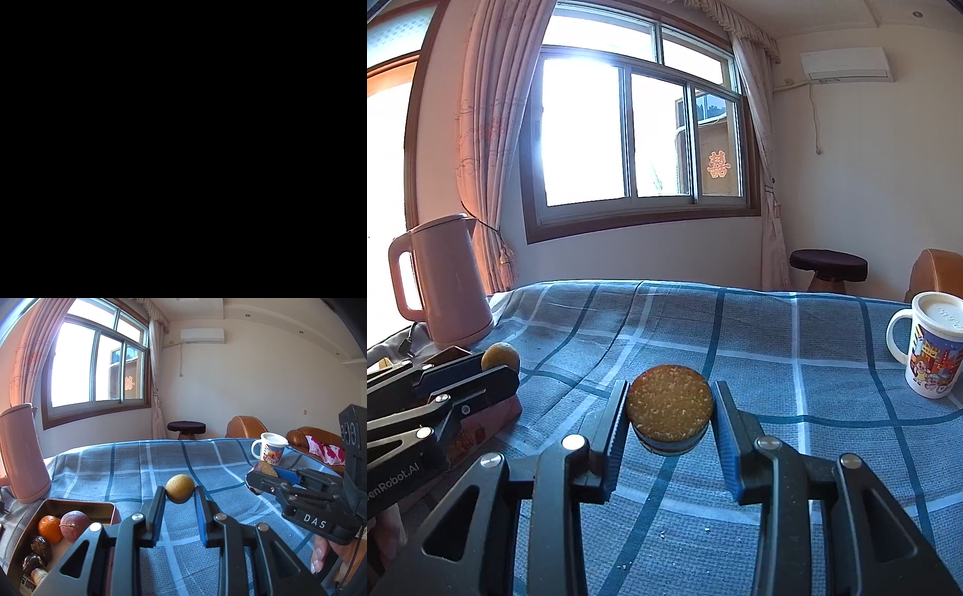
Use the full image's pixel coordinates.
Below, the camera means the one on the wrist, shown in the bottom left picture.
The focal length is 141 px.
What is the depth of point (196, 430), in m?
2.060
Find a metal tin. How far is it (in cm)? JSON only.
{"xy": [100, 508], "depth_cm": 17.7}
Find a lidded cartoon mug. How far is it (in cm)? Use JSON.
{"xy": [271, 450], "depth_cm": 37.0}
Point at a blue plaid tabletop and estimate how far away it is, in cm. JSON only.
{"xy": [128, 463], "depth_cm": 35.8}
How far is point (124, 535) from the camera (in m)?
0.062
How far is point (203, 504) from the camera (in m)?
0.092
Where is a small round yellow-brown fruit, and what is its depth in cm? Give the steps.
Pixel: (180, 488)
Edge pixels: (171, 500), (188, 475)
Apparent span = √((188 − 171)² + (500 − 475)²) = 30 px
True span ≈ 2.6 cm
Distance = focal length × true span ÷ apparent span = 141 × 2.6 ÷ 30 = 12.2 cm
